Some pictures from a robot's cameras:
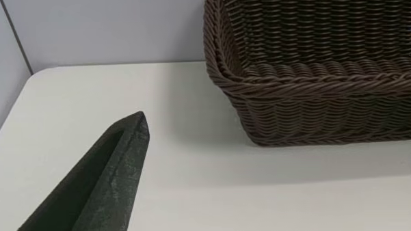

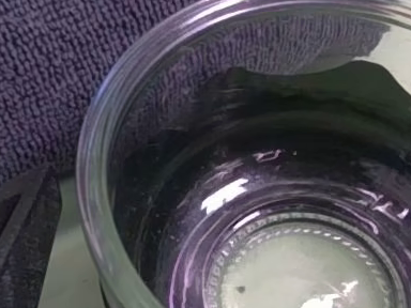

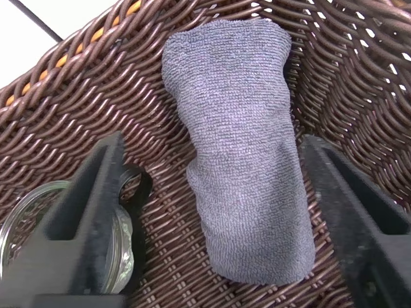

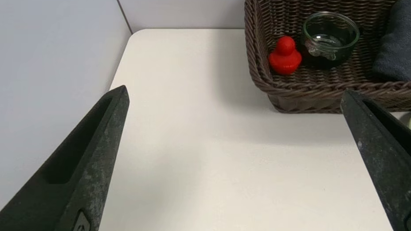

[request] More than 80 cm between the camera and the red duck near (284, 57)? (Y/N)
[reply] N
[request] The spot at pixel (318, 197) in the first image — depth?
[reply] 37.6 cm
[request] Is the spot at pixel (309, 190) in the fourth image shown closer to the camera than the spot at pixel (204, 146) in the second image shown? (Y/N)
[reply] N
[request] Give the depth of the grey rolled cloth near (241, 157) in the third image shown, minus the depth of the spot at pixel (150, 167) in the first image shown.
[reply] -28.8 cm
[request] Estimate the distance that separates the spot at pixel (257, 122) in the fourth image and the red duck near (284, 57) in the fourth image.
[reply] 10.0 cm
